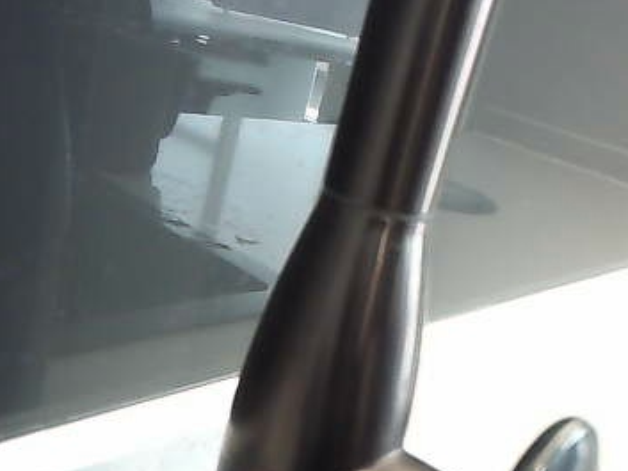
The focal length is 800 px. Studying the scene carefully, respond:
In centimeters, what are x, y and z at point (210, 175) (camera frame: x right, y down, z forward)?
(-3.0, -1.7, 24.0)

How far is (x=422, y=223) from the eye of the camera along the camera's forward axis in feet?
0.55

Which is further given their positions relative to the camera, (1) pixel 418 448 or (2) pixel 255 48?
(1) pixel 418 448

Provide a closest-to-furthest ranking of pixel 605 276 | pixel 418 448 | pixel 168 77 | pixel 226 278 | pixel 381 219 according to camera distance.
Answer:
pixel 381 219 < pixel 168 77 < pixel 226 278 < pixel 418 448 < pixel 605 276

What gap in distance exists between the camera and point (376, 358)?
0.17 meters

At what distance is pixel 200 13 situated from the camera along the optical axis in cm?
21.8

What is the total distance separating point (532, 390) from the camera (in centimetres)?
47.2

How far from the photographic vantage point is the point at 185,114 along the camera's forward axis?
0.23 meters

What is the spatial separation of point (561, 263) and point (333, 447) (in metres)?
0.36

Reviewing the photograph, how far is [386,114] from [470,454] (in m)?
0.26

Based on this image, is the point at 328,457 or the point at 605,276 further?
the point at 605,276

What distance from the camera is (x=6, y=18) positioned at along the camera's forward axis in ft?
0.60

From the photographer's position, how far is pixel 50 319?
0.707 feet

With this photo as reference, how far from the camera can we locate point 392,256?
164 mm

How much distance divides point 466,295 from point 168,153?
0.761 feet

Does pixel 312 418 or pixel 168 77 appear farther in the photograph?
pixel 168 77

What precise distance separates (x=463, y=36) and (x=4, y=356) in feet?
0.45

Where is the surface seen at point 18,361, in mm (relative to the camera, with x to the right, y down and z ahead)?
(-77, 33, 213)

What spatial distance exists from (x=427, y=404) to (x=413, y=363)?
219 millimetres

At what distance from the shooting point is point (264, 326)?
0.17 meters

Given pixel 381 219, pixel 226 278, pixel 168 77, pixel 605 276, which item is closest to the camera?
pixel 381 219

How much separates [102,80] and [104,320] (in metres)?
0.07

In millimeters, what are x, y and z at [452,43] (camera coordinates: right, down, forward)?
(26, -36, 154)
